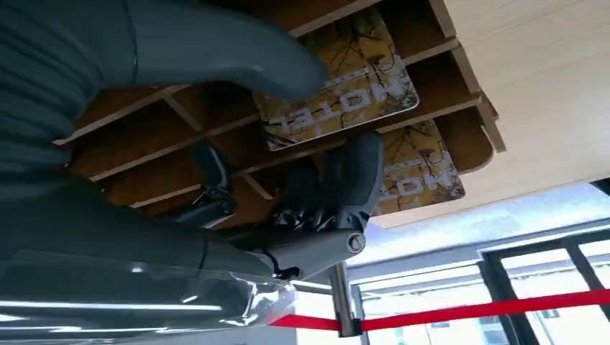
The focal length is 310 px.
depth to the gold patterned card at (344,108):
12 centimetres
